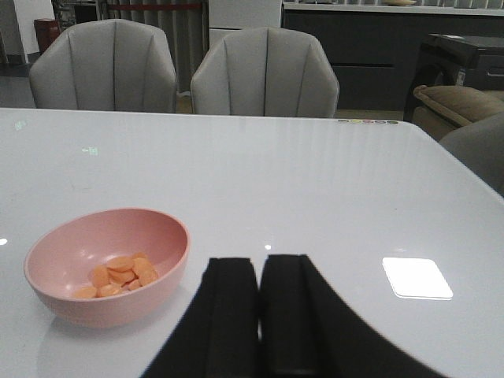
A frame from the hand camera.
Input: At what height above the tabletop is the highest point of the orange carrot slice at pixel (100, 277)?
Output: roughly 0.9 inches
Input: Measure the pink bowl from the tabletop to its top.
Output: roughly 2.6 inches
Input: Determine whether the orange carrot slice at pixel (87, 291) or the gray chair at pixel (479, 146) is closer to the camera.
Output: the orange carrot slice
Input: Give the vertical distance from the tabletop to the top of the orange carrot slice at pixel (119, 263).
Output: roughly 0.9 inches
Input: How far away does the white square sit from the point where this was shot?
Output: roughly 15.8 inches
